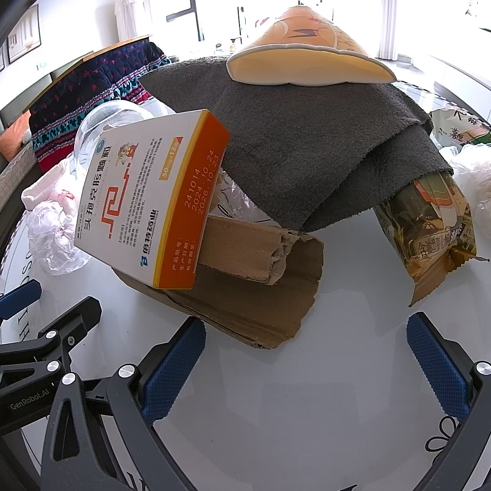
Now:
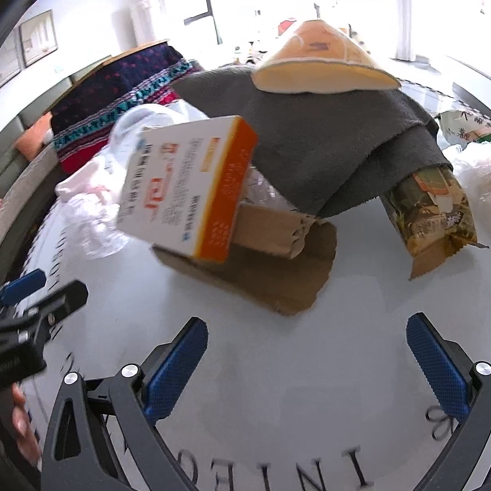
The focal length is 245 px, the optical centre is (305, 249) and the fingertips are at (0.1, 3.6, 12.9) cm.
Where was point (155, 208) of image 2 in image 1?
[112, 224]
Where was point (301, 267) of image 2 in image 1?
[283, 289]
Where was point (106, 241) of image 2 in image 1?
[71, 255]
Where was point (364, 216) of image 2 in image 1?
[355, 227]
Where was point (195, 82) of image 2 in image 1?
[165, 74]
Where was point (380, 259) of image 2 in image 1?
[374, 279]
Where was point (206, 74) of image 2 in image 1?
[178, 65]
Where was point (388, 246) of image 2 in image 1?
[383, 264]
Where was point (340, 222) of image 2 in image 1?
[328, 235]
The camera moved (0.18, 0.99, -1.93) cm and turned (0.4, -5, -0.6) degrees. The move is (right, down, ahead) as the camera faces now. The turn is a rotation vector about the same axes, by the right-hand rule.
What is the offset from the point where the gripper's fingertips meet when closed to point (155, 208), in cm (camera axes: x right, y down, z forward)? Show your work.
In image 1: (112, 224)
Lens distortion: large, but it mostly cancels out here
Corrected for the turn = (112, 224) rotated by (-0.4, 5, 0.6) degrees = (145, 225)
Parallax in y = 225 - 208 = 17 px
Pixels from centre = 225 - 249 = -24 px
Depth = (focal length · move down - pixels from centre · move ahead) / parallax = (245 · 0.99 - (-24) · (-1.93)) / 17 = (242.55 - 46.32) / 17 = 196.23 / 17 = 11.5 cm
Right of the camera ≈ -8.2 cm
Down from the camera ≈ -2.3 cm
Offset = (right, down, depth) - fingertips = (-8.2, -2.3, 11.5) - (0.1, 3.6, 12.9) = (-8.3, -5.9, -1.4) cm
Between the fingers? no
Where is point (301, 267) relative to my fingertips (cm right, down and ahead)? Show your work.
In image 1: (283, 289)
Lens distortion: small
Corrected for the turn = (283, 289) rotated by (-0.4, 5, 0.6) degrees = (304, 290)
Parallax in y = 290 - 267 = 23 px
Pixels from centre = 290 - 249 = 41 px
Depth = (focal length · move down - pixels from centre · move ahead) / parallax = (245 · 0.99 - 41 · (-1.93)) / 23 = (242.55 - (-79.13)) / 23 = 321.68 / 23 = 14.0 cm
Right of the camera = (x - centre x) · depth / focal length = (301 - 305) · 14.0 / 245 = -0.2 cm
Down from the camera = (y - centre y) · depth / focal length = (267 - 249) · 14.0 / 245 = 1.0 cm
Offset = (right, down, depth) - fingertips = (-0.2, 1.0, 14.0) - (0.1, 3.6, 12.9) = (-0.3, -2.6, 1.1) cm
Between the fingers? no
